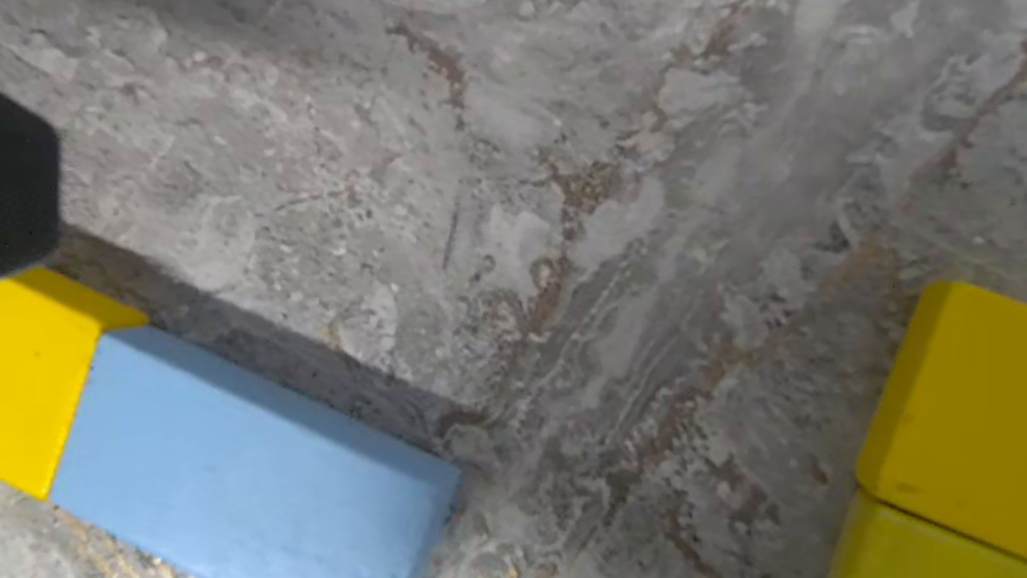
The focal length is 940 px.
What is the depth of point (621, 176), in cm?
15.1
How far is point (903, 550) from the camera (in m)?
0.13
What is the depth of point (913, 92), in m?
0.14
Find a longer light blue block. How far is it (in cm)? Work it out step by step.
Pixel: (230, 475)
Edge pixels: (78, 412), (422, 569)
Apparent size = sqrt((422 - 78)^2 + (569 - 412)^2) = 378 px
Physical size ≈ 6.0 cm
Depth = focal length * physical size / apparent size = 940 * 6.0 / 378 = 14.9 cm
